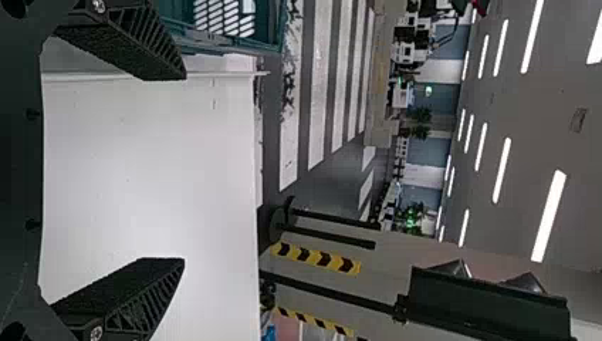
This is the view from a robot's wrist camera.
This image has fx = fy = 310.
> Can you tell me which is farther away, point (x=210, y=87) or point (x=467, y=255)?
Point (x=467, y=255).
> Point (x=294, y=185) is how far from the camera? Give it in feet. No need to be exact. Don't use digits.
Ten feet.
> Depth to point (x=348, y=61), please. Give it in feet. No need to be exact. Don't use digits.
Fourteen feet.
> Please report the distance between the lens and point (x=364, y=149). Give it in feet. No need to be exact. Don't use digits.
Twenty-two feet.
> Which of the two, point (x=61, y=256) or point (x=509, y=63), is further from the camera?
Point (x=509, y=63).
